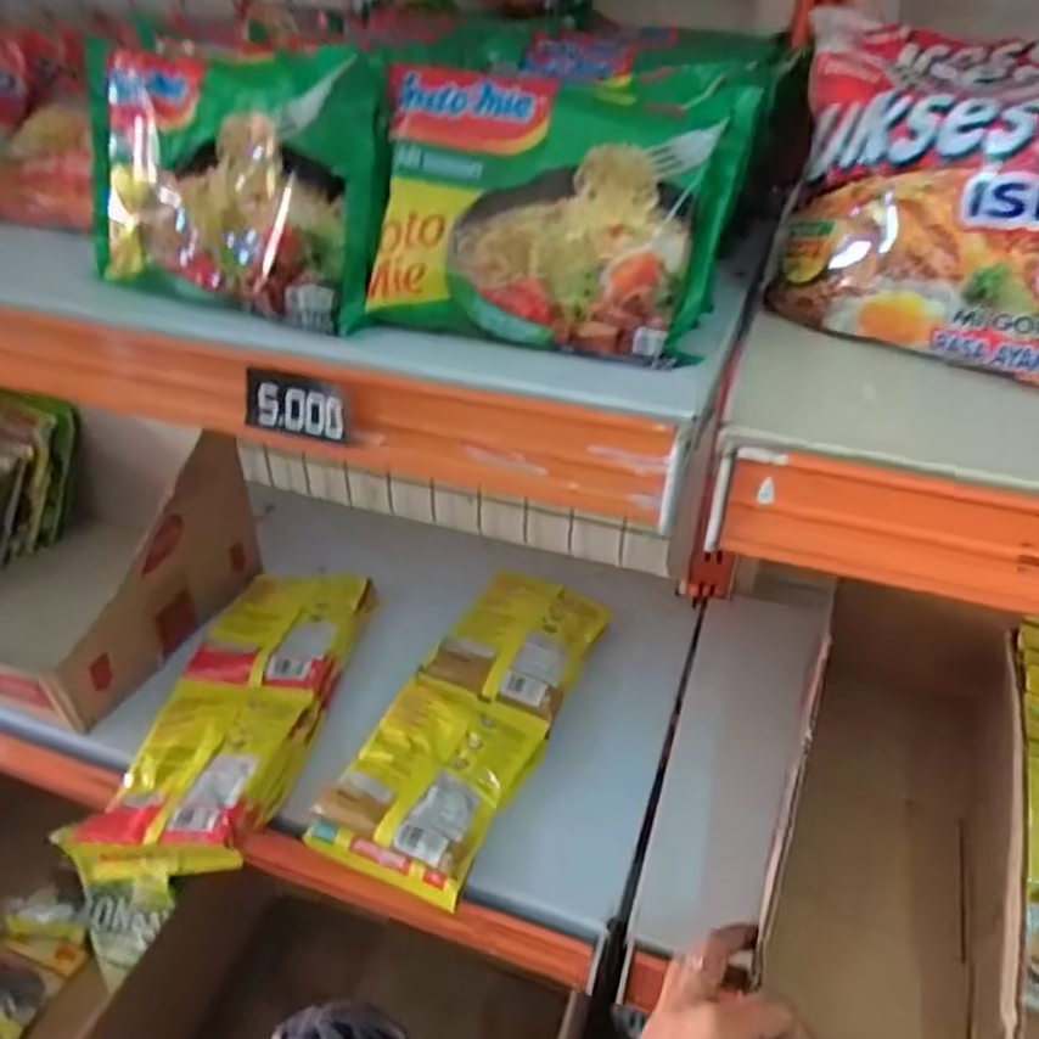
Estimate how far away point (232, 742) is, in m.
0.589
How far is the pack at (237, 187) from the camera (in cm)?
33.6
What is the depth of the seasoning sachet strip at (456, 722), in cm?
58.8
